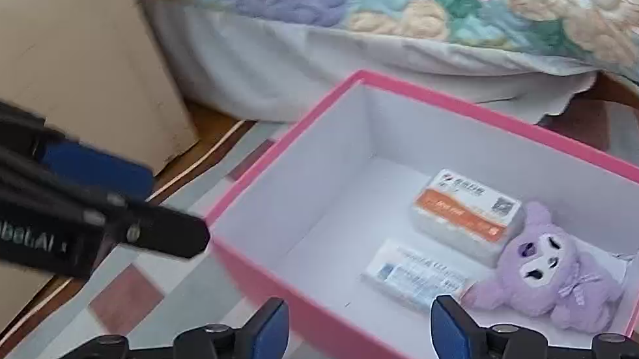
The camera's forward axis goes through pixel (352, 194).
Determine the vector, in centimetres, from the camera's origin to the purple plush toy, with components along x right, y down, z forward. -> (14.4, 5.3, 34.7)
